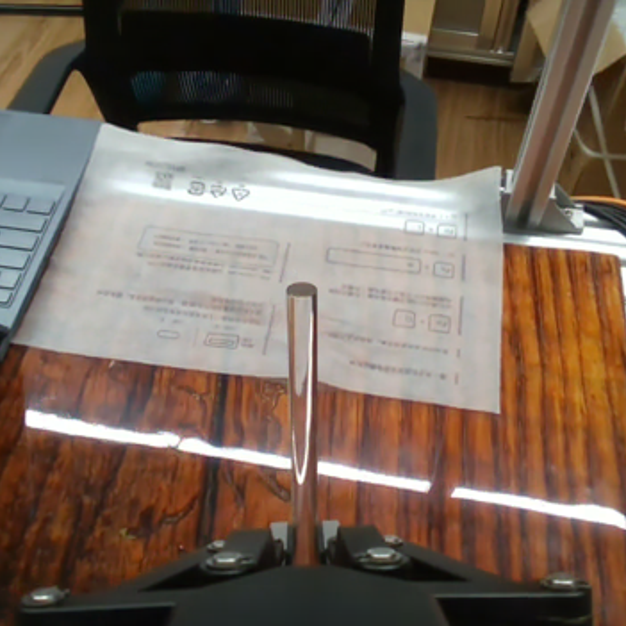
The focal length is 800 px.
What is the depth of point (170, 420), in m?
0.537
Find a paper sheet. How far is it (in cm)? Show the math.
Pixel: (209, 223)
Endpoints: (63, 236), (500, 290)
Apparent size = √((500 − 63)² + (290 − 236)²) = 440 px
Actual size ≈ 34.2 cm
Distance from the camera = focal length × actual size / apparent size = 800 × 34.2 / 440 = 62.2 cm
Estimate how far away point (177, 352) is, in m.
0.570
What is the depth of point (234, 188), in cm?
67.4
